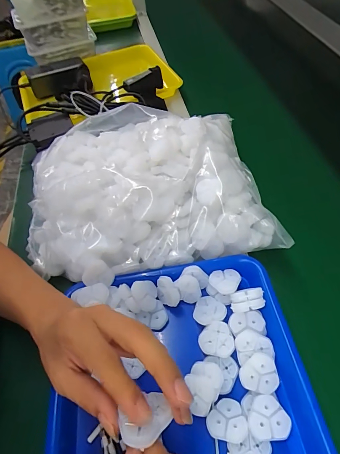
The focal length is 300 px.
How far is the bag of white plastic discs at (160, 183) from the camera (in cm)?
41.5
